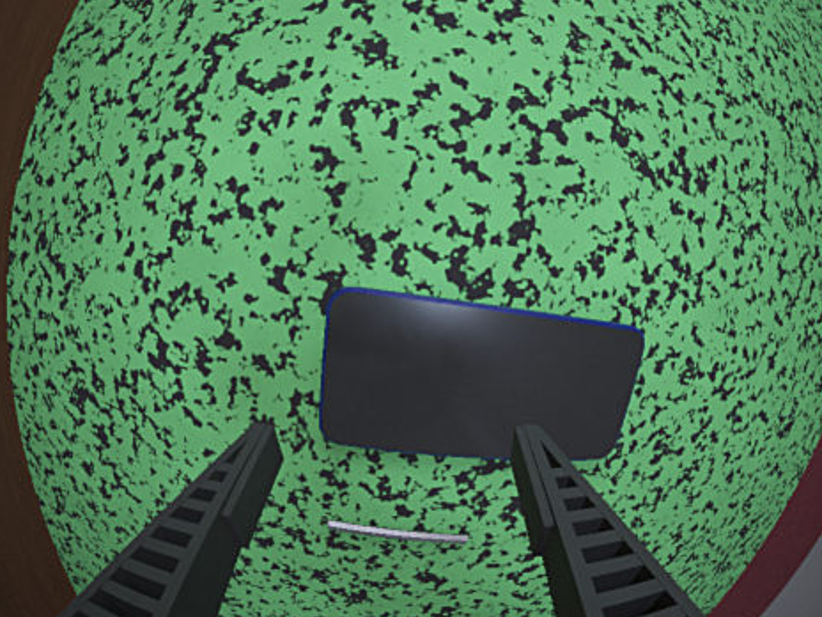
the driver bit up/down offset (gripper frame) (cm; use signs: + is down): 11.3
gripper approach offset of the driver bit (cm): 5.0
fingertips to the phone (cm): 7.5
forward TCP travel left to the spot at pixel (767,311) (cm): 9.4
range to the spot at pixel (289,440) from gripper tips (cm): 10.2
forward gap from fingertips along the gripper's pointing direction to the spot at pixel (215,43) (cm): 10.0
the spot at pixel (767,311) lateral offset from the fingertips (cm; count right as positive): 24.2
